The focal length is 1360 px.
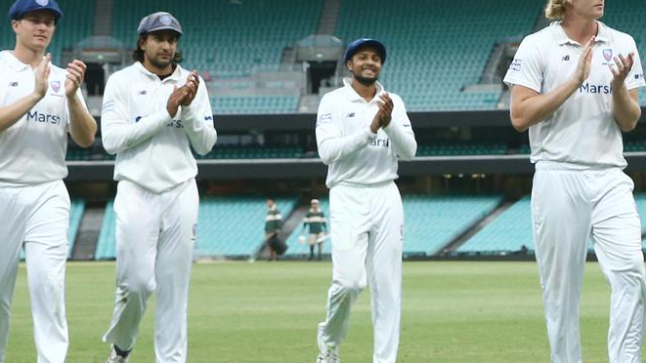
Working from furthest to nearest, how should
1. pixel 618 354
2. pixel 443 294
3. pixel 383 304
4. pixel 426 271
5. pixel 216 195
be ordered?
pixel 216 195 → pixel 426 271 → pixel 443 294 → pixel 383 304 → pixel 618 354

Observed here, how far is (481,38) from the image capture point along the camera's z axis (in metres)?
53.6

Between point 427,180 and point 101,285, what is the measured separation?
26.2 meters

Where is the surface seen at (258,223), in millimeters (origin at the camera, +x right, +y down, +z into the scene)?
(-2297, 1510, 48544)

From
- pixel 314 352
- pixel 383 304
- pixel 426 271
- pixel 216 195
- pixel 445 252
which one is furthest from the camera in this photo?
pixel 216 195

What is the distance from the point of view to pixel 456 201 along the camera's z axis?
164ft

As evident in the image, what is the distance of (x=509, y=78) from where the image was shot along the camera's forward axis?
870 cm

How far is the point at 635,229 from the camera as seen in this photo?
8.35 metres

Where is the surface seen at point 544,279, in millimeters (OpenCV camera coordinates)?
(1395, 616, 8567)

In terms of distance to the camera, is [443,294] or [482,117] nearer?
[443,294]

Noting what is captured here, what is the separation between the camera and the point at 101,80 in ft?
175

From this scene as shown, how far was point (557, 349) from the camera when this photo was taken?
27.1 ft

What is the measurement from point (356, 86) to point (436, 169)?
128 ft

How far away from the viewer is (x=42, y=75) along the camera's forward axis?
8.37 m

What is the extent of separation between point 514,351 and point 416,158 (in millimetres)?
37862

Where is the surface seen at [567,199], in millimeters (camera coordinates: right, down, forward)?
(1511, 111, 8402)

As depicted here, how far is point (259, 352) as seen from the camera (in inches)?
501

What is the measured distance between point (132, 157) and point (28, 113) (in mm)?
919

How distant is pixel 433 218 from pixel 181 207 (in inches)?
1543

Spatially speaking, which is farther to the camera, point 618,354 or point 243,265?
point 243,265

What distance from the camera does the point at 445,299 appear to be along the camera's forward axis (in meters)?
21.2

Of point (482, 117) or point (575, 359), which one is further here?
point (482, 117)

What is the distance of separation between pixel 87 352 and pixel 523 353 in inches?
160
